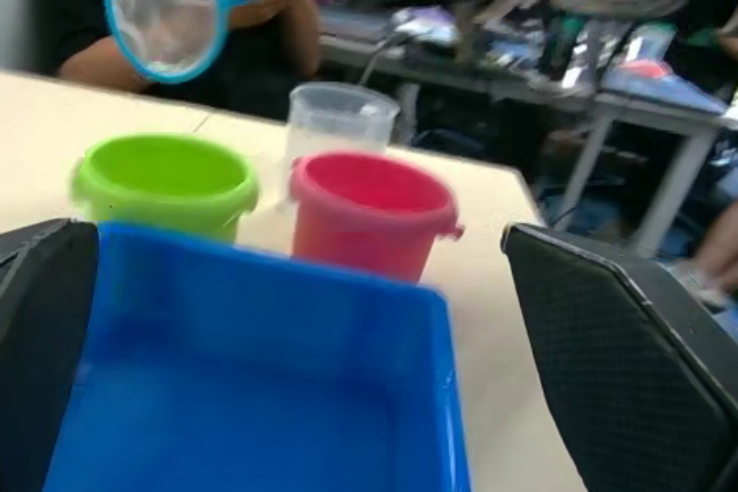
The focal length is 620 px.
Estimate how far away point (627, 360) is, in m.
0.067
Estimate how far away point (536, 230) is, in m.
0.092
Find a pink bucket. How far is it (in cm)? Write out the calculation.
Position in the image: (374, 214)
Edges: (293, 196), (462, 233)
Size in pixels = √((462 − 293)² + (233 − 196)²) = 173 px
Physical size ≈ 11.4 cm
Depth = focal length × physical size ÷ size in pixels = 620 × 11.4 ÷ 173 = 40.9 cm
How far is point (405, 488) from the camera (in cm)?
27.1
